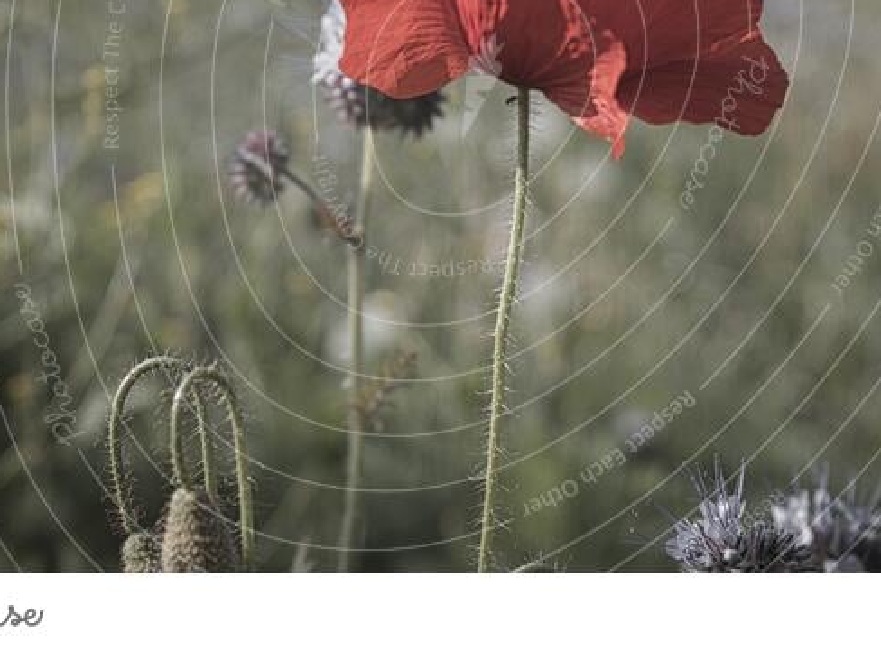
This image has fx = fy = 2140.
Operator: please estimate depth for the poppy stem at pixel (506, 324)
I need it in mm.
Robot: About 360 mm.
